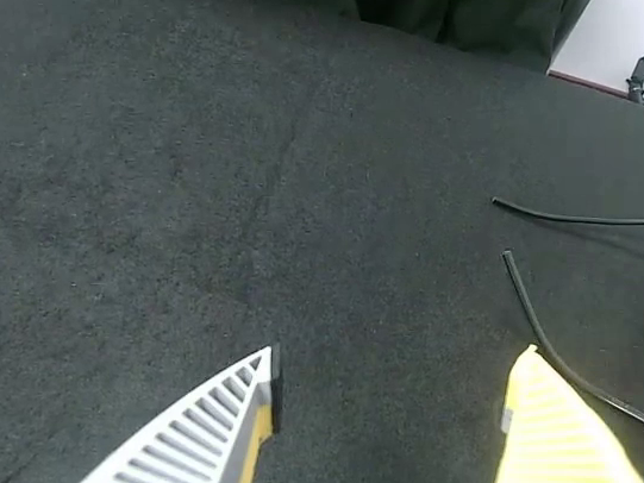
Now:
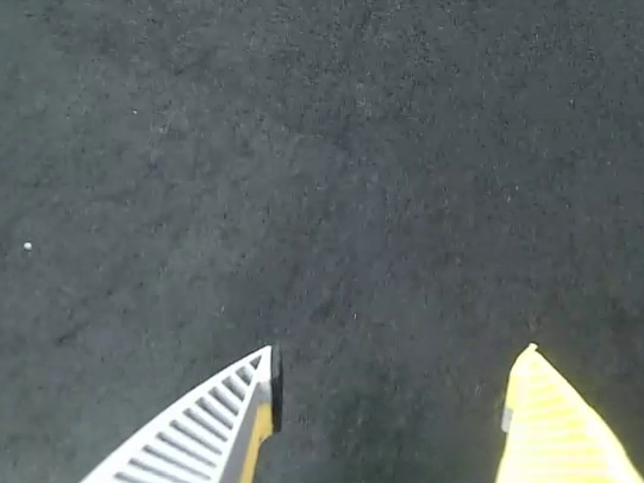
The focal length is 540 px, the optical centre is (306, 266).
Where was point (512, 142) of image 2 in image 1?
[374, 288]
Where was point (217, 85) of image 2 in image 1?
[142, 258]
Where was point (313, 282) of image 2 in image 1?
hidden
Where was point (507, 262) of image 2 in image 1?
[377, 381]
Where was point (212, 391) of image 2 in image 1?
on the gripper
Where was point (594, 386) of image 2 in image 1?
[452, 477]
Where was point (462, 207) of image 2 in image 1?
[339, 341]
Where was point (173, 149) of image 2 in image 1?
[105, 312]
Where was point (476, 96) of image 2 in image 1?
[345, 255]
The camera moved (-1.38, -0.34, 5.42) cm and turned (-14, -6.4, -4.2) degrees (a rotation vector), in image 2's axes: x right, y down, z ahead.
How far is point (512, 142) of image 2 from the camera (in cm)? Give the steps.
Same point in image 1: (374, 288)
Lens distortion: small
Without the rotation = (374, 288) rotated by (14, 6.4, 4.2) degrees = (442, 161)
Parallax in x = 442 - 512 = -70 px
Pixels from centre = 442 - 306 = 136 px
Depth = (focal length · move right - pixels from centre · move ahead) / parallax = (540 · (-1.38) - 136 · 5.42) / (-70) = (-745.2 - 737.12) / (-70) = -1482.32 / (-70) = 21.2 cm
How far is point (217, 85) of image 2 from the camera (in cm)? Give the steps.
Same point in image 1: (142, 258)
Lens distortion: small
Without the rotation = (142, 258) rotated by (14, 6.4, 4.2) degrees = (207, 115)
Parallax in y = 115 - 85 = 30 px
Pixels from centre = 115 - 266 = -151 px
Depth = (focal length · move down - pixels from centre · move ahead) / parallax = (540 · (-0.34) - (-151) · 5.42) / 30 = (-183.6 - (-818.42)) / 30 = 634.82 / 30 = 21.2 cm
